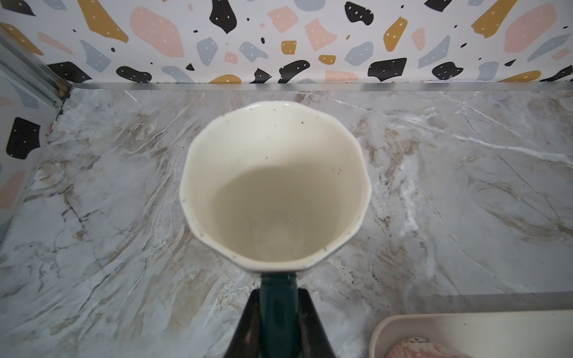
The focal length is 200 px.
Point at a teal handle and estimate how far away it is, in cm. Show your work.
Pixel: (279, 291)
Endpoints: (261, 315), (297, 315)
Size in the image = 297 - 261 = 36 px
Real size ~ 1.2 cm
Distance = focal length * real size / size in the image = 200 * 1.2 / 36 = 6.7 cm
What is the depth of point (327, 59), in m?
0.303
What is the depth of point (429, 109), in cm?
29.6
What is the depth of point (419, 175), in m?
0.258
